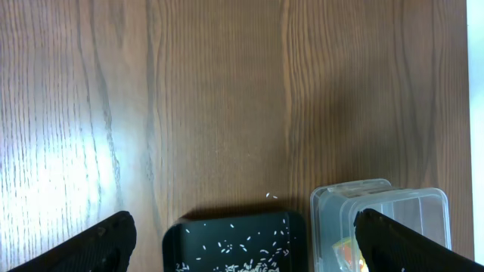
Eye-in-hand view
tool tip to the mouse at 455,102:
can't see any mouse
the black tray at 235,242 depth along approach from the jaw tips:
17.8 centimeters
